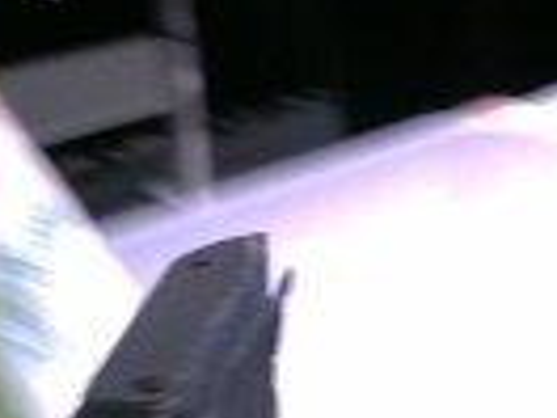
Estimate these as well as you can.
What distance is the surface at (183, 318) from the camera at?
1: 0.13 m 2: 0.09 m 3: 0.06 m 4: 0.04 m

2: 0.09 m

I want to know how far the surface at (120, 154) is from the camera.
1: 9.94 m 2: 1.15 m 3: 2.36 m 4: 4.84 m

3: 2.36 m

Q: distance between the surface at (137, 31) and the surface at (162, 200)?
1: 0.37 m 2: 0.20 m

1: 0.37 m

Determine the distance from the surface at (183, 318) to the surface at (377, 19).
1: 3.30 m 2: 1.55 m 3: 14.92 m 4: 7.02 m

2: 1.55 m

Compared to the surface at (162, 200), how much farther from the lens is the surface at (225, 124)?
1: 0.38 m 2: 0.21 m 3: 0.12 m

1: 0.38 m

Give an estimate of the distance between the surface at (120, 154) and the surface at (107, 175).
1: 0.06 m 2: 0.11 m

2: 0.11 m

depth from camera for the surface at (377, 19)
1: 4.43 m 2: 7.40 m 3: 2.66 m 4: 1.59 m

4: 1.59 m

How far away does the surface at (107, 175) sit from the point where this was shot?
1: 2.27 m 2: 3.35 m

1: 2.27 m

